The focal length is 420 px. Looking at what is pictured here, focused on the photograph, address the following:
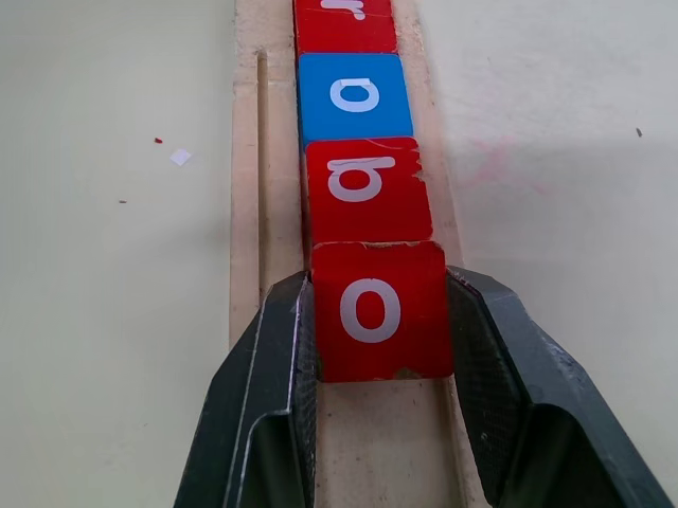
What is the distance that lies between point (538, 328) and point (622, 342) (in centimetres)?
5.3

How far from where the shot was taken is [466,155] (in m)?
0.120

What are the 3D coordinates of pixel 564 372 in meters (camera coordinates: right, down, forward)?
(0.034, 0.017, 0.061)

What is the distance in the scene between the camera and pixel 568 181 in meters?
0.118

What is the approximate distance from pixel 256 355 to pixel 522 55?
5.04 inches

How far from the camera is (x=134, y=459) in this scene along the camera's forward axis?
89 mm

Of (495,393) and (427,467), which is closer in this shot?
(495,393)

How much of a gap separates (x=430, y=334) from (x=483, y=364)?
1.9cm

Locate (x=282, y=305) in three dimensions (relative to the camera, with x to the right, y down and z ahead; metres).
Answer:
(-0.009, 0.010, 0.078)

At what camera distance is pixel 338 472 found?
0.291 feet

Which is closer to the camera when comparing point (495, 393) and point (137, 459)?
point (495, 393)

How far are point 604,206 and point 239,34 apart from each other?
4.71 inches

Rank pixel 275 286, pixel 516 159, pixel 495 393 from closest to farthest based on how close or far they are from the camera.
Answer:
pixel 495 393
pixel 275 286
pixel 516 159

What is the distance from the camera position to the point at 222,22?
0.435 ft

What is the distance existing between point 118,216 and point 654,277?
0.142 m

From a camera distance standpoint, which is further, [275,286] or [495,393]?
[275,286]

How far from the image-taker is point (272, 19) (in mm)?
132

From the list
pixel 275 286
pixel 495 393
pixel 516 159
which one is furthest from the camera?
pixel 516 159

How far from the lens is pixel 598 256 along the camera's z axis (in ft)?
0.361

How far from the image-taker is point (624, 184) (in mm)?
119

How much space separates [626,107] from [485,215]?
63mm

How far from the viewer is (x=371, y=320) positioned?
89mm

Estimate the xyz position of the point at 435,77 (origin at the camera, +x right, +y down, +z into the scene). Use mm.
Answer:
(32, -54, 128)
